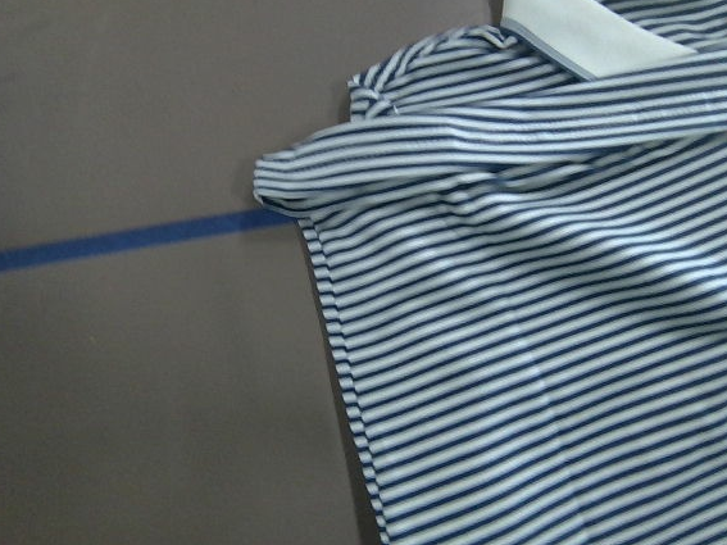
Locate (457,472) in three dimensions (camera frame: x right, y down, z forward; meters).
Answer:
(0.038, 0.082, 0.246)

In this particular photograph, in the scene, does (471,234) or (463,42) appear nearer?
(471,234)

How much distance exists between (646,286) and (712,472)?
82mm

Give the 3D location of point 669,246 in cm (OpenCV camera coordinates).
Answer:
(13.8, -1.2, 27.0)

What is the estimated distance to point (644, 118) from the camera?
282mm

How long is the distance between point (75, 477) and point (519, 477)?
0.183m

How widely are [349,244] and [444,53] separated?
10.6 cm

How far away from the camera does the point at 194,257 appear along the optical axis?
26.5 cm

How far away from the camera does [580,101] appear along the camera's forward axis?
28.2 cm

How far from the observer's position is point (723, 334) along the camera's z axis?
0.871 feet

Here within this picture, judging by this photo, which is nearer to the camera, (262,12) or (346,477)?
(346,477)

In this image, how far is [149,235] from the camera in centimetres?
26.7

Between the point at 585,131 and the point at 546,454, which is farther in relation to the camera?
the point at 585,131

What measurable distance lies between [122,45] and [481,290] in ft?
0.680

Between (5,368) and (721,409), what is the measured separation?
0.307 m

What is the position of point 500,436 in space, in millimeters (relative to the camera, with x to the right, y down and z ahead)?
(57, 69, 252)

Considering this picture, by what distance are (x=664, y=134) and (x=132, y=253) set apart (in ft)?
0.826

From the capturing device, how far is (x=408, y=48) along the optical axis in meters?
0.289

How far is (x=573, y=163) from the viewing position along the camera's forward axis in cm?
27.8

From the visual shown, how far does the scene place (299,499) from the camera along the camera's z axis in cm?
24.5

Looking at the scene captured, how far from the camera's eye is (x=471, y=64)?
287 mm
